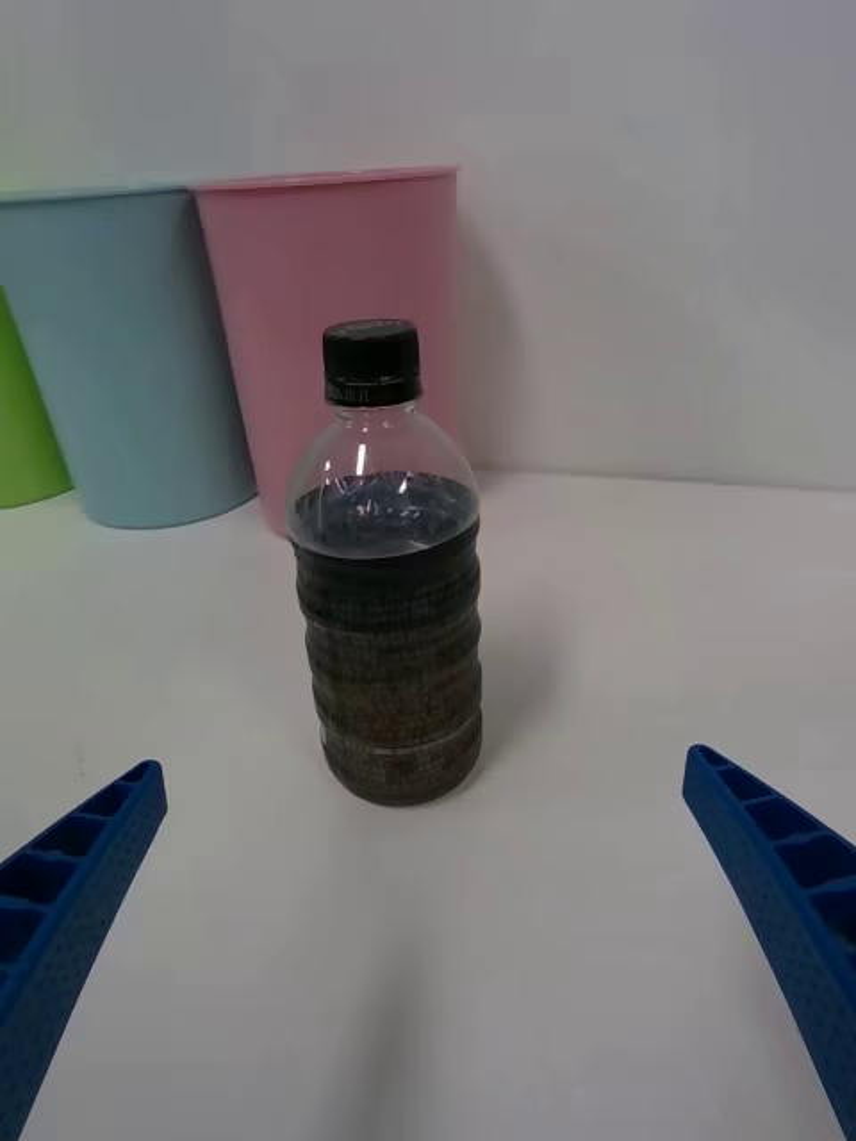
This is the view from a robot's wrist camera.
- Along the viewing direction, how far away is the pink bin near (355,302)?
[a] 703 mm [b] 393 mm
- [b]
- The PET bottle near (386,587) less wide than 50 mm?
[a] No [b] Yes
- [a]
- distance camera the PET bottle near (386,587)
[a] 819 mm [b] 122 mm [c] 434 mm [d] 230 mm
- [d]
